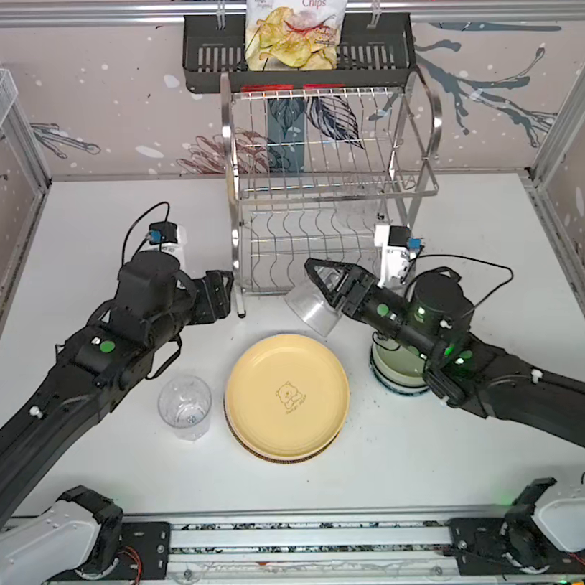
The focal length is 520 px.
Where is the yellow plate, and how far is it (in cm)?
(286, 397), 86.2 cm
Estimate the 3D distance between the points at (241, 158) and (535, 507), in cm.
88.2
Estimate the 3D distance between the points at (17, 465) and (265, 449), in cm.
43.6
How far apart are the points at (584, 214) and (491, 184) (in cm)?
19.8
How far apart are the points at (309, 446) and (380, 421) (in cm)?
14.2
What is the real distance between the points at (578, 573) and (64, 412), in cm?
72.9
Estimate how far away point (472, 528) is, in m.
0.755
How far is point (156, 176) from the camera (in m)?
1.272
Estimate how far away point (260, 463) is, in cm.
79.7
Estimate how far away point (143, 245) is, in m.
0.686
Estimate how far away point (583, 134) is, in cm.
112.8
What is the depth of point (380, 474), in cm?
83.4
